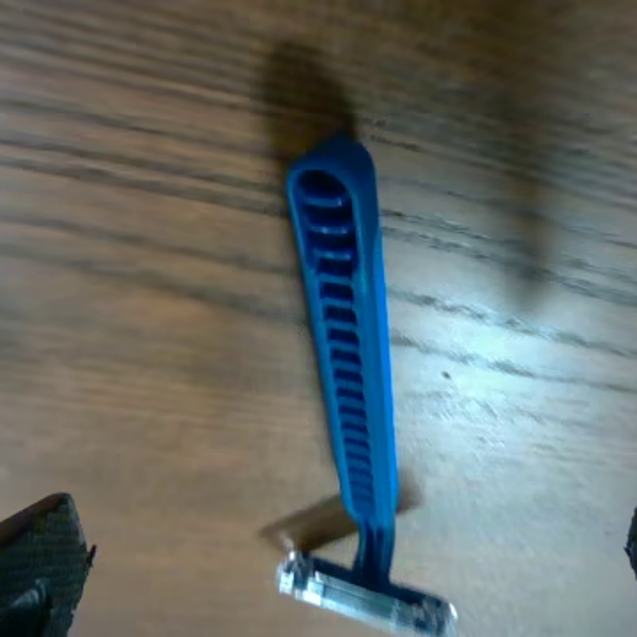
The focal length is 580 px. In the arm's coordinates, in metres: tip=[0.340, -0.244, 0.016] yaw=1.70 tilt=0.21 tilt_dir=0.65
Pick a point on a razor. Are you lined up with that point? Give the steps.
Razor: at (333, 191)
Spot straight below the gripper: (352, 445)
Offset right in the picture: about -0.002 m
Offset up in the picture: about 0.052 m
Picture right, in the arm's axes = (cos(yaw), sin(yaw)) = (cos(1.70), sin(1.70)) = (-0.129, 0.992)
Picture up, in the arm's axes = (-sin(yaw), cos(yaw)) = (-0.992, -0.129)
Move = offset right * picture right + offset up * picture up = -0.002 * (-0.129, 0.992) + 0.052 * (-0.992, -0.129) = (-0.051, -0.009) m
New position = tip + move = (0.340, -0.244) + (-0.051, -0.009) = (0.289, -0.253) m
Distance to move = sqrt((-0.051)^2 + (-0.009)^2) = 0.052 m
Lined up (within 0.02 m)? 0.052 >= 0.02, so no
